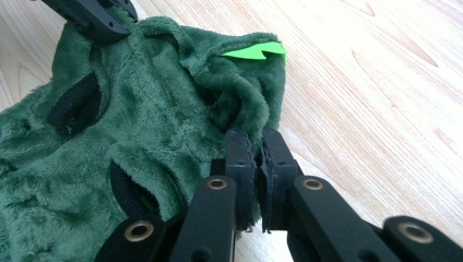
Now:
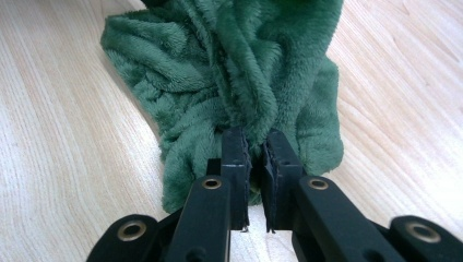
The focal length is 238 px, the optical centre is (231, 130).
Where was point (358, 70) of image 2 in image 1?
[305, 103]
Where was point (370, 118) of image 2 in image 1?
[317, 164]
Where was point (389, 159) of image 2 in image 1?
hidden
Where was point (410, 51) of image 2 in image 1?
[373, 65]
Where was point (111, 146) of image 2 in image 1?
hidden
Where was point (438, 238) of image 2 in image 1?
on the gripper
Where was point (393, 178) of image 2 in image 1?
hidden
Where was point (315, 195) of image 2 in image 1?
on the gripper
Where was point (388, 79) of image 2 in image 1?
[342, 108]
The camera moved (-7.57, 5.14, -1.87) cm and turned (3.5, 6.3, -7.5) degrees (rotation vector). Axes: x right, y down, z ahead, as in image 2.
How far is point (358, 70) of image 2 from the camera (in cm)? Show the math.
In image 1: (305, 103)
Lens distortion: small
With the camera's turn undone = (305, 103) rotated by (-3.5, -6.3, 7.5) degrees = (279, 126)
Parallax in x = 279 − 358 = -79 px
Pixels from centre = 279 − 231 = 48 px
Depth = (focal length × move right − pixels from centre × move ahead) ÷ parallax = (238 × (-7.57) − 48 × (-1.87)) ÷ (-79) = (-1801.66 − (-89.76)) ÷ (-79) = -1711.9 ÷ (-79) = 21.7 cm
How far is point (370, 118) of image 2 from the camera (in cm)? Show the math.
In image 1: (317, 164)
Lens distortion: small
With the camera's turn undone = (317, 164) rotated by (-3.5, -6.3, 7.5) degrees = (283, 187)
Parallax in x = 283 − 370 = -87 px
Pixels from centre = 283 − 231 = 52 px
Depth = (focal length × move right − pixels from centre × move ahead) ÷ parallax = (238 × (-7.57) − 52 × (-1.87)) ÷ (-87) = (-1801.66 − (-97.24)) ÷ (-87) = -1704.42 ÷ (-87) = 19.6 cm
